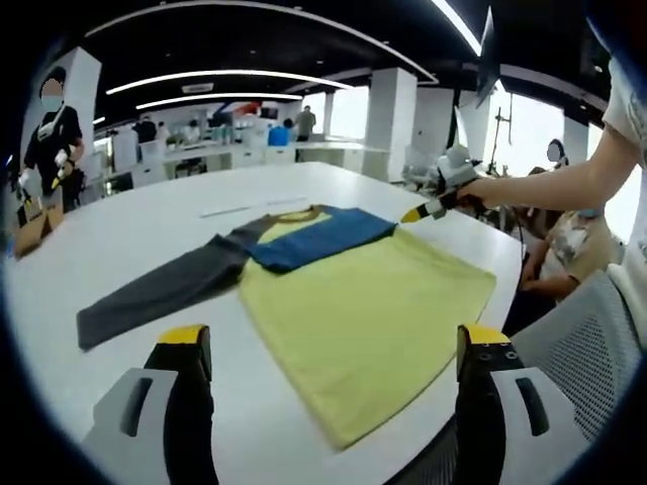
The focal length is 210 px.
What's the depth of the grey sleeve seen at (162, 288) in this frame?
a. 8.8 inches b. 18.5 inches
a. 8.8 inches
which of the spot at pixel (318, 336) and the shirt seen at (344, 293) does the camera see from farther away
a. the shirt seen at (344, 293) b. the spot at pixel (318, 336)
a. the shirt seen at (344, 293)
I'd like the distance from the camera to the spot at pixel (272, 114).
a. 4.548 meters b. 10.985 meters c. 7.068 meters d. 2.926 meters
a. 4.548 meters
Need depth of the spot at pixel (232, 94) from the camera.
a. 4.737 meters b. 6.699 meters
a. 4.737 meters
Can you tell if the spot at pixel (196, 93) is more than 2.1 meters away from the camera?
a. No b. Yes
b. Yes
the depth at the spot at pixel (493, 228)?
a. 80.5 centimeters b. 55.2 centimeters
b. 55.2 centimeters
